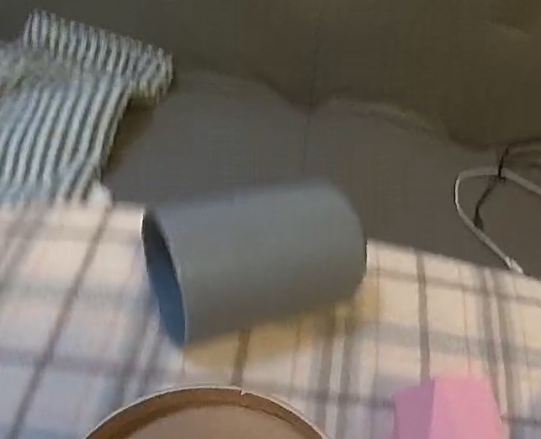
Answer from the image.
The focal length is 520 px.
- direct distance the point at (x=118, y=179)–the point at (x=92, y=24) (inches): 13.6
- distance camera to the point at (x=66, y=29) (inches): 31.2
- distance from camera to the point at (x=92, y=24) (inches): 32.1
